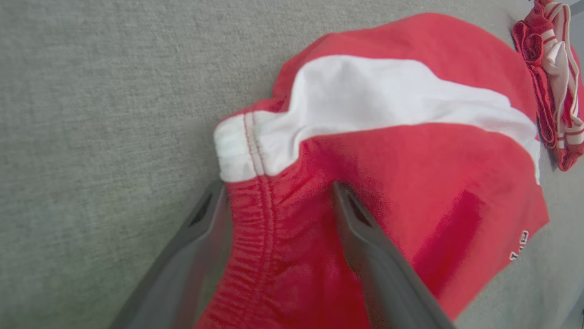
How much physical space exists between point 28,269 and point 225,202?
0.223 ft

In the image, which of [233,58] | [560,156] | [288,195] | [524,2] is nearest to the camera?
[288,195]

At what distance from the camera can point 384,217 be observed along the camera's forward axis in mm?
97

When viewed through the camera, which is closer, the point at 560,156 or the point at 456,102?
the point at 456,102

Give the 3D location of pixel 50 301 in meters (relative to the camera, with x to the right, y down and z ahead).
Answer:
(-0.080, 0.045, 0.086)

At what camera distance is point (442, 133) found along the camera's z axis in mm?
108

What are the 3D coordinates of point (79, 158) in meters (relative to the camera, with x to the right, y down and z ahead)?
(-0.078, -0.002, 0.098)

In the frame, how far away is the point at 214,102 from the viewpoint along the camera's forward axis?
125 mm

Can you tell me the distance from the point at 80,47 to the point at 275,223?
0.10 metres

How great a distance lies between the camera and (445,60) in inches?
4.92

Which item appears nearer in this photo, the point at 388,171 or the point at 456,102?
the point at 388,171

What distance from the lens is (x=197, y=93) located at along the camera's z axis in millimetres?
123

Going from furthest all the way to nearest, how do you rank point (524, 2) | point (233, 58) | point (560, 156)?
point (524, 2), point (560, 156), point (233, 58)

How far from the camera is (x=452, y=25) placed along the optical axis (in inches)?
5.43

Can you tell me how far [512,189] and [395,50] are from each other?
0.08 m

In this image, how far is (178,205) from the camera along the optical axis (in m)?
0.11

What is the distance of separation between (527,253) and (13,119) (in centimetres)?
34.5

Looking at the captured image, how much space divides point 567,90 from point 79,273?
0.44 m

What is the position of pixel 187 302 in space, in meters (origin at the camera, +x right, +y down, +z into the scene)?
(-0.026, 0.034, 0.066)

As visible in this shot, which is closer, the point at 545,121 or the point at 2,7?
the point at 2,7

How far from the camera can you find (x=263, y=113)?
0.324 feet

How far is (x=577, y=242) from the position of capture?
0.30 metres

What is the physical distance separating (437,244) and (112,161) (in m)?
0.13
